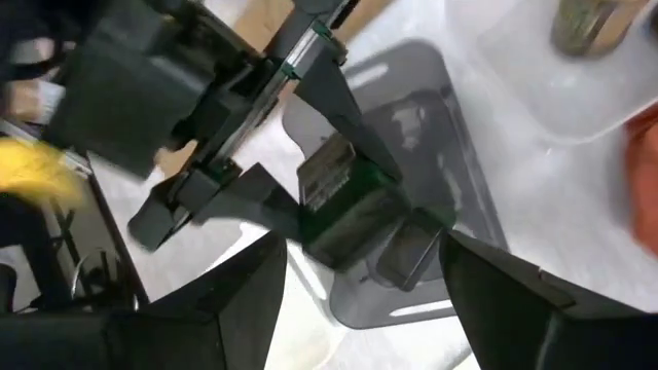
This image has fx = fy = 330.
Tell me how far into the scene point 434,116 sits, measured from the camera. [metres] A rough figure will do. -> 0.31 m.
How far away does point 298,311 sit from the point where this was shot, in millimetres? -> 366 mm.
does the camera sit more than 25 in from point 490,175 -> No.
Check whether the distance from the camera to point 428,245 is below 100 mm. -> No.
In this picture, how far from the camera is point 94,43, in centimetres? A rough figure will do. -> 10 cm.
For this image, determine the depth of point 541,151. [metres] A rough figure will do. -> 0.28 m.
